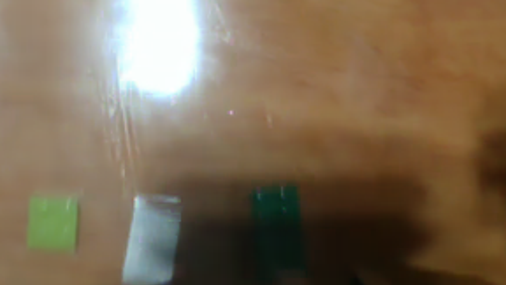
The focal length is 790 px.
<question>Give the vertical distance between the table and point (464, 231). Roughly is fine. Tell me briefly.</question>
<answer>Point (464, 231) is 0 cm above the table.</answer>
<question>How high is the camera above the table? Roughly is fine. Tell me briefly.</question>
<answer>The camera is 27 cm above the table.</answer>
